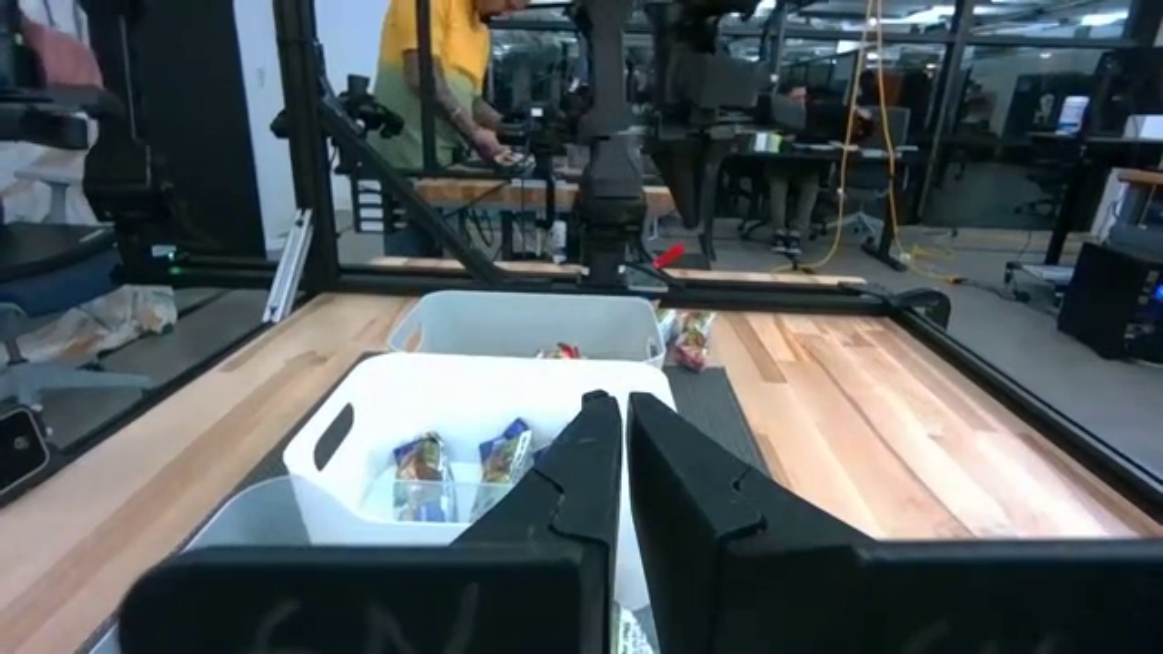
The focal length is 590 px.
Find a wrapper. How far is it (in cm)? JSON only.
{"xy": [426, 496], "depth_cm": 33.9}
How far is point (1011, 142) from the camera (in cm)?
404.0
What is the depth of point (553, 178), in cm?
158.7
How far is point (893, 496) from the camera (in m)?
0.40
